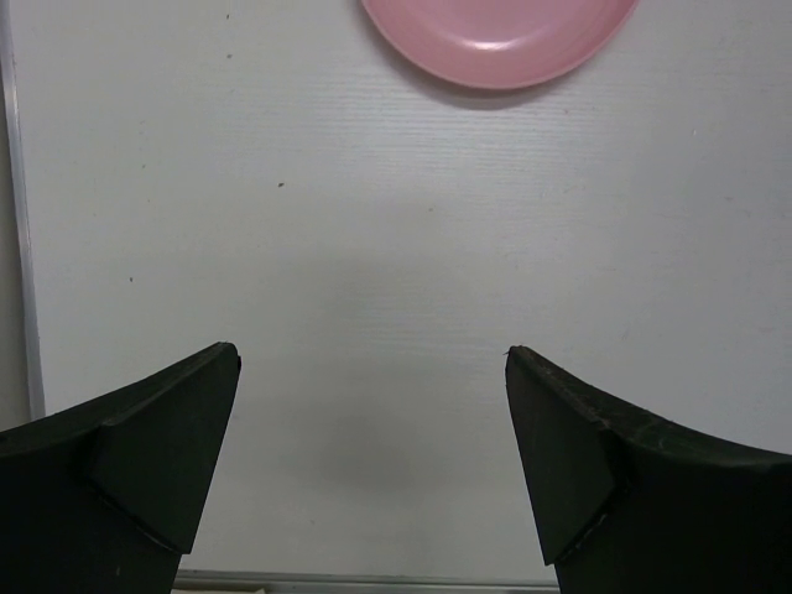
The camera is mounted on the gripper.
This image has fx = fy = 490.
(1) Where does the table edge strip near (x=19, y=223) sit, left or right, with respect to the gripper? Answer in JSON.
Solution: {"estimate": "left"}
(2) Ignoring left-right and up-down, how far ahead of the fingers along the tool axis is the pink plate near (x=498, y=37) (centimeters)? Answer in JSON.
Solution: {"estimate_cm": 26.5}
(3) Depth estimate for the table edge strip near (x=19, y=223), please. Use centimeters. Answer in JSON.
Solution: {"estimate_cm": 36.1}
